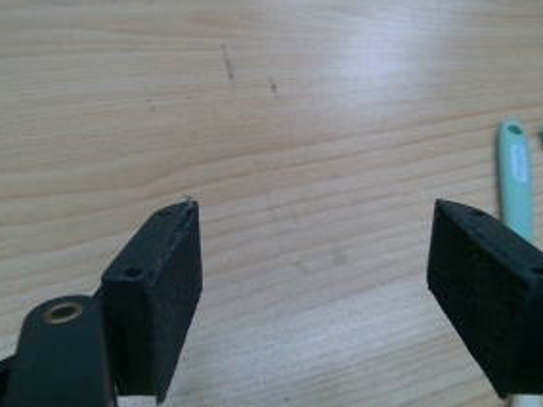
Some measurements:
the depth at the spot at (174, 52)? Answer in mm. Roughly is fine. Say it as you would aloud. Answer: Two hundred twenty-nine millimetres.
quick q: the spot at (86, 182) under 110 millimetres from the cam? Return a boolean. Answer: False
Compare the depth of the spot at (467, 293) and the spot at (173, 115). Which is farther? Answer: The spot at (173, 115).
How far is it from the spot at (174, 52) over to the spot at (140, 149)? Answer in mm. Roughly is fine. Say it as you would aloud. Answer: Seventy-two millimetres.
